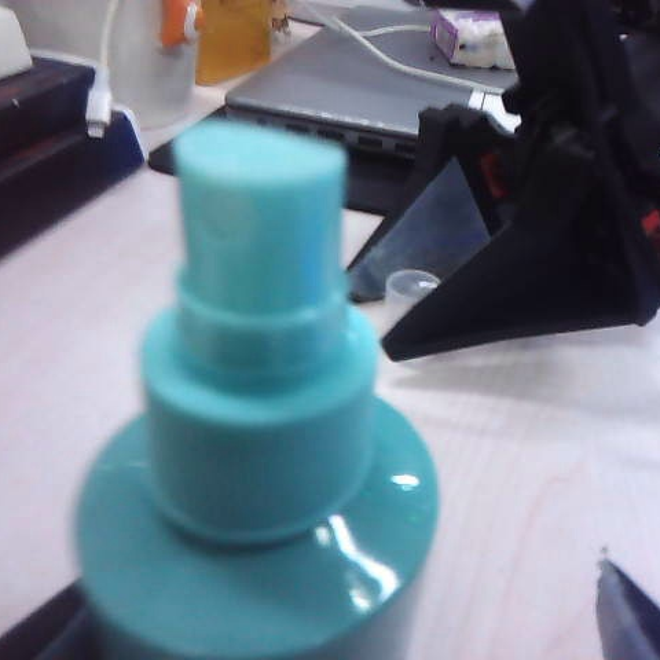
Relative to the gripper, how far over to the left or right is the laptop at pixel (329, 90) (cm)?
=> 4.4 centimeters to the left
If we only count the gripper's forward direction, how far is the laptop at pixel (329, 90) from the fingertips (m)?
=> About 0.321 meters
